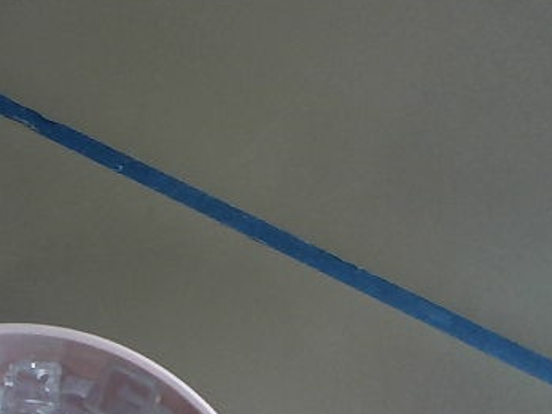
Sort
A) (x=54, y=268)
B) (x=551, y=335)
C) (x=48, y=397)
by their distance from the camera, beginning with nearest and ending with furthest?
(x=48, y=397) → (x=551, y=335) → (x=54, y=268)

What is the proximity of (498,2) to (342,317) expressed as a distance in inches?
6.91

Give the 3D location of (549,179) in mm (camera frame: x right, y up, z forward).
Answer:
(130, 13, 348)

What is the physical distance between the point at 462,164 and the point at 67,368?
0.201 m

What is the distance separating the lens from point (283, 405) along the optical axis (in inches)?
13.26

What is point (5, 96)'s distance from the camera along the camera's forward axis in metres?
0.380

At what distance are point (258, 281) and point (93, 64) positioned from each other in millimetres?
141

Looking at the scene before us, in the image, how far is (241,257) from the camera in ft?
1.157

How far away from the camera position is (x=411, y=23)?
369 millimetres

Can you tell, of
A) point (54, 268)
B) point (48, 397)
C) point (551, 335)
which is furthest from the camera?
point (54, 268)

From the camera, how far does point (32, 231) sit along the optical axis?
36.4cm

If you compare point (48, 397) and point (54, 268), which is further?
point (54, 268)

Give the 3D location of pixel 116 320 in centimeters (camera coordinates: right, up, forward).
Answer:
(-7.6, -5.4, 35.1)

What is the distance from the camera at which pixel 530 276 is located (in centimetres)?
33.9

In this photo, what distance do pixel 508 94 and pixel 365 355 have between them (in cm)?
14.4

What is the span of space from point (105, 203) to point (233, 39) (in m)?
0.105

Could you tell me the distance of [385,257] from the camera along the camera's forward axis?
13.66 inches

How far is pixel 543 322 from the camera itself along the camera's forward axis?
33.5 centimetres

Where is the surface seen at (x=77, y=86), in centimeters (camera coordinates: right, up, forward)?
(-10.2, 6.2, 37.7)

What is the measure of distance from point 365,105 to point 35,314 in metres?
0.189

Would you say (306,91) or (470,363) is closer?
(470,363)

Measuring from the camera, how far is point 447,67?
1.191 feet
